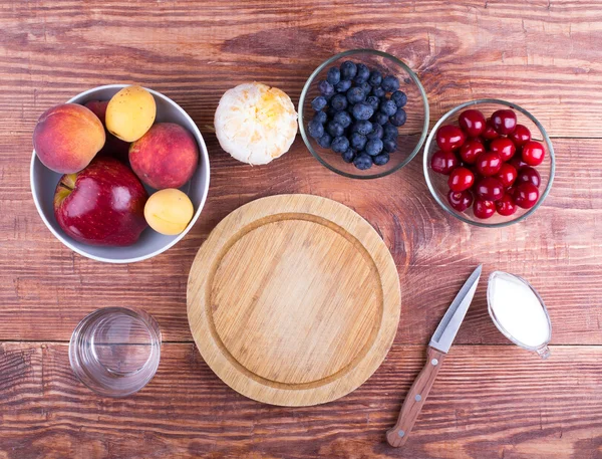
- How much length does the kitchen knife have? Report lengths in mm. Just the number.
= 191
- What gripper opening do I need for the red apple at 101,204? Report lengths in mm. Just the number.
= 78
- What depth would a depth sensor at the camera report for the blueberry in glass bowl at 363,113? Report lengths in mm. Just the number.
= 757
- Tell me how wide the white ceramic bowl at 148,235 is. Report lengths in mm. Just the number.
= 160
